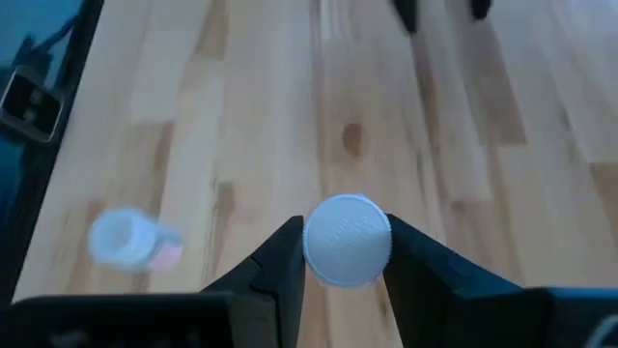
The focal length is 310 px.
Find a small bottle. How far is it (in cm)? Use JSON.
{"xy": [133, 245], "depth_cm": 17.8}
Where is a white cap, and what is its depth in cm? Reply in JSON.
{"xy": [346, 232], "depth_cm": 9.1}
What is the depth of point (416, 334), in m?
0.073
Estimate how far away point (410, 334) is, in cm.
7.7
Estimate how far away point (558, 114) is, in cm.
27.9
